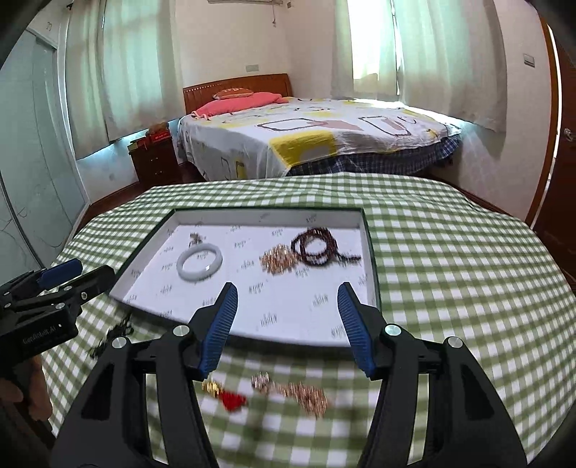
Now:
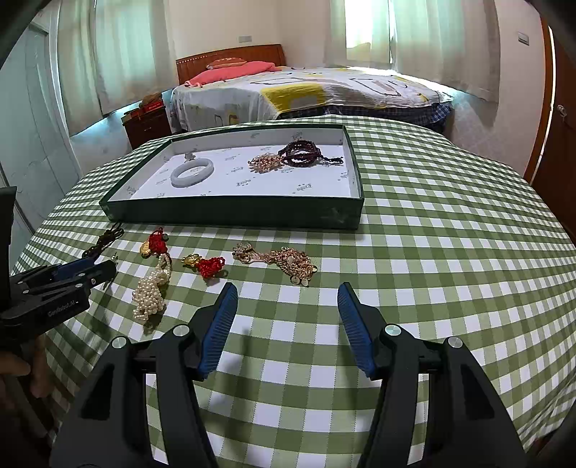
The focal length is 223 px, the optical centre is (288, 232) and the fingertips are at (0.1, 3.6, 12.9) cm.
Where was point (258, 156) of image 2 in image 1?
[270, 251]
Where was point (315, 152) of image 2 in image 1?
[332, 249]
